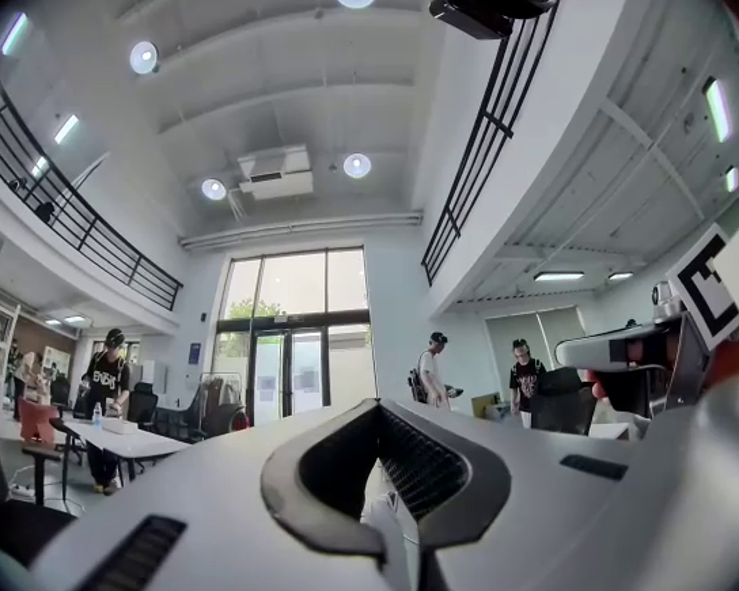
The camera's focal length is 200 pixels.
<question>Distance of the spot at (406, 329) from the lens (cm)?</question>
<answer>414.6 cm from the camera.</answer>
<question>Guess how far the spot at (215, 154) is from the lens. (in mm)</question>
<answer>The camera is 3703 mm from the spot at (215, 154).</answer>
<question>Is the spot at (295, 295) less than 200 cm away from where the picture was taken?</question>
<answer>Nope.</answer>
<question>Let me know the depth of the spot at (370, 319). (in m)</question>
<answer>The depth is 4.302 m.</answer>
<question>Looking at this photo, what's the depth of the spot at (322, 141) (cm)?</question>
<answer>Roughly 400.3 cm.</answer>
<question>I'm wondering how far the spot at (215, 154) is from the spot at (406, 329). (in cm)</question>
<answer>About 609.0 cm.</answer>
